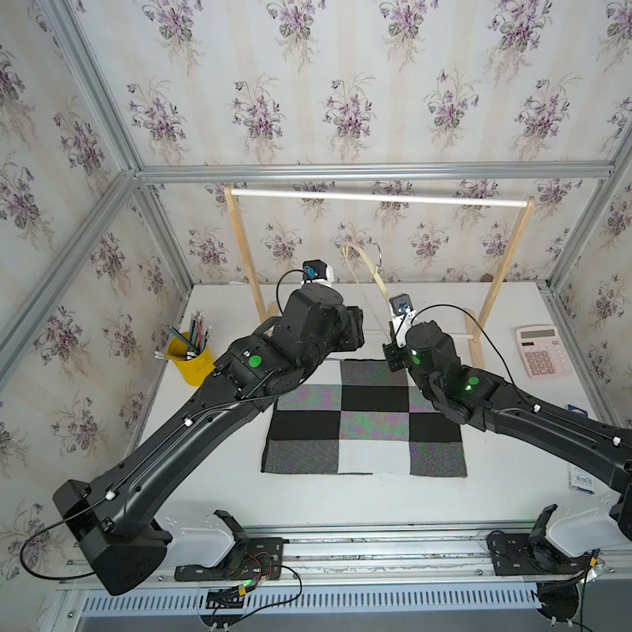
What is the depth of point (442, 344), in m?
0.56
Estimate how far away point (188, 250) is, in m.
1.18
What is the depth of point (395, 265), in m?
1.23
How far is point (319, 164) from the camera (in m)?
0.98
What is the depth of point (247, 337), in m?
0.48
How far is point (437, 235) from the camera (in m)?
1.15
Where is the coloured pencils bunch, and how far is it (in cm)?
(194, 346), 95.7 cm
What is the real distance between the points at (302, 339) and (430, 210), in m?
0.76
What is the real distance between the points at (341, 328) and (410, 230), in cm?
63.8
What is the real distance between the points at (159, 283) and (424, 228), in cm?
79.0
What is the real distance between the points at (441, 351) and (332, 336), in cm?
16.0
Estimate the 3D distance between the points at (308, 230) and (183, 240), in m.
0.38
